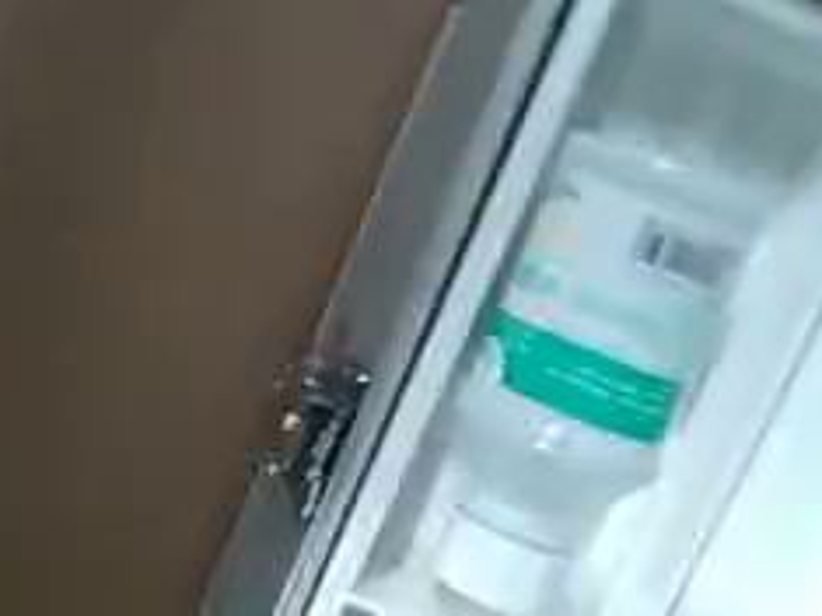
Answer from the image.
What's the actual width across the hydrogen peroxide in cm?
4.2

Depth of the kit from the viewer in cm?
32.6

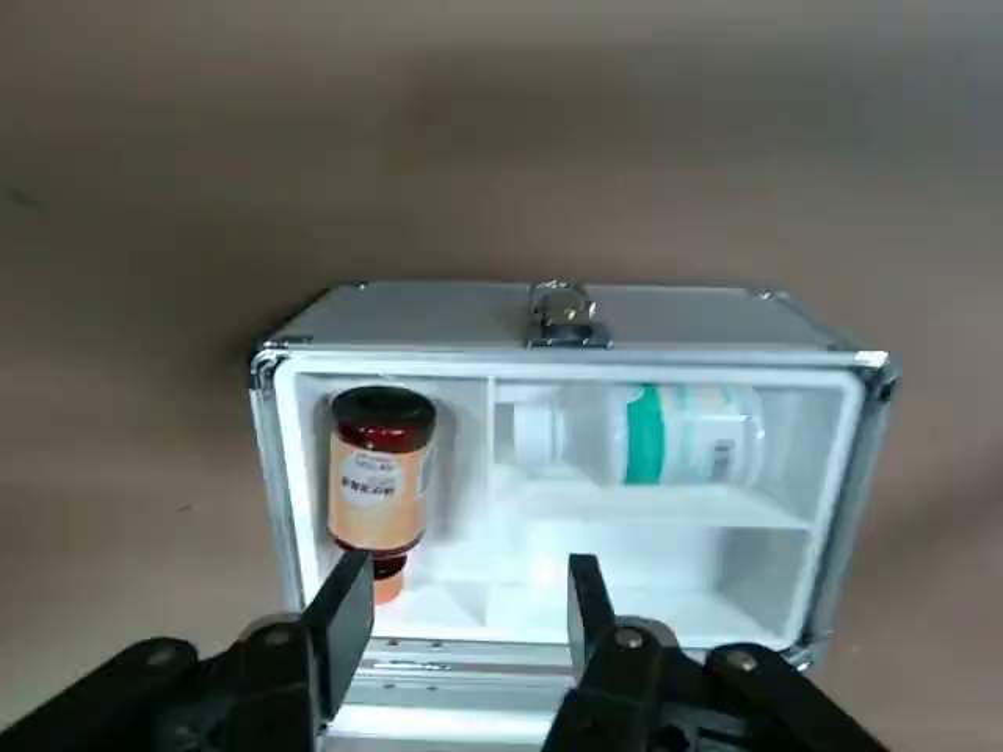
Depth of the hydrogen peroxide from the viewer in cm?
23.5

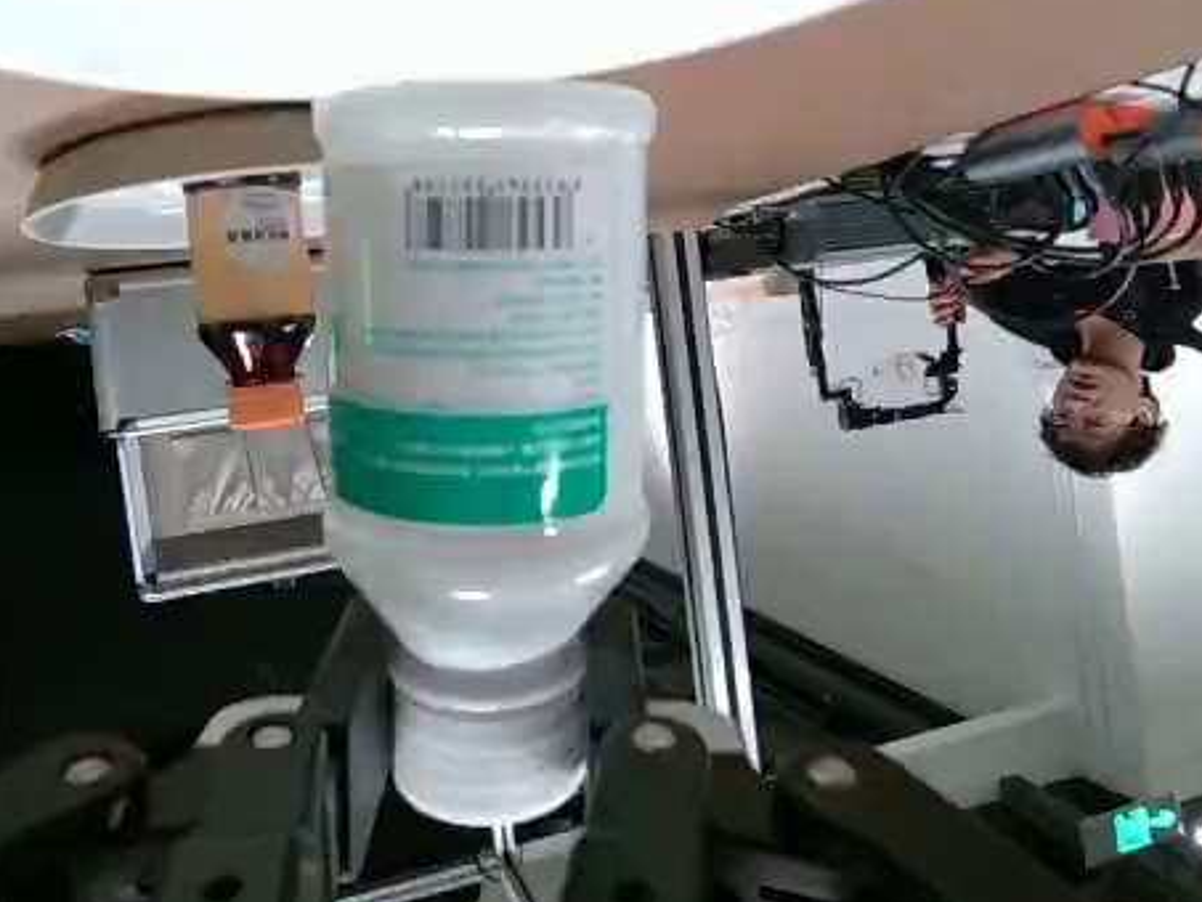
Depth of the hydrogen peroxide from the viewer in cm?
12.6

